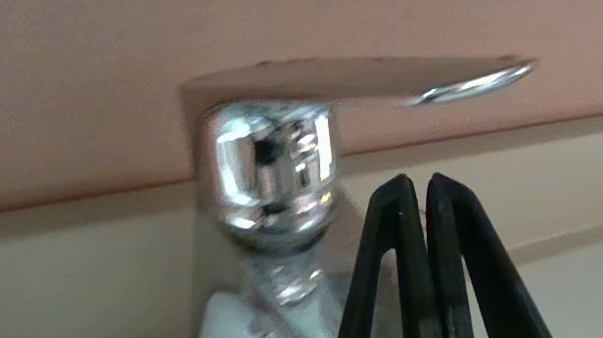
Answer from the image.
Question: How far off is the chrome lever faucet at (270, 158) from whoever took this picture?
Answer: 6.4 inches.

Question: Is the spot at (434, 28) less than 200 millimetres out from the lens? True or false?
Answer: False.

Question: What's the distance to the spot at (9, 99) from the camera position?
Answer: 8.3 inches.

